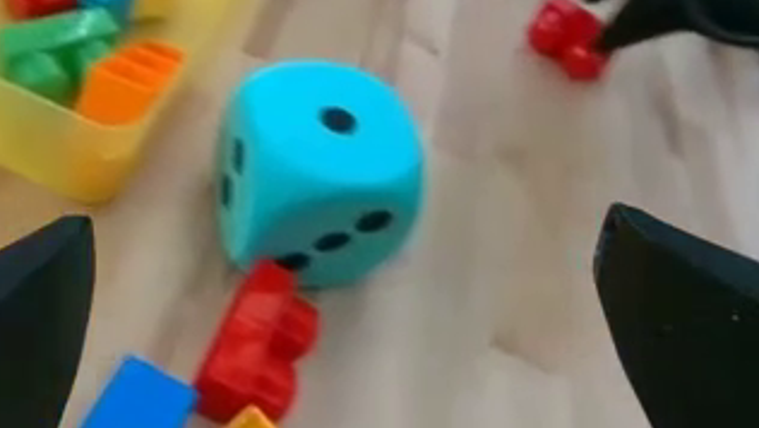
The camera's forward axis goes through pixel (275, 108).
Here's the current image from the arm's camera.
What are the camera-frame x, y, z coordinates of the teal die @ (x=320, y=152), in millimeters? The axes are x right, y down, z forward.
(19, 19, 333)
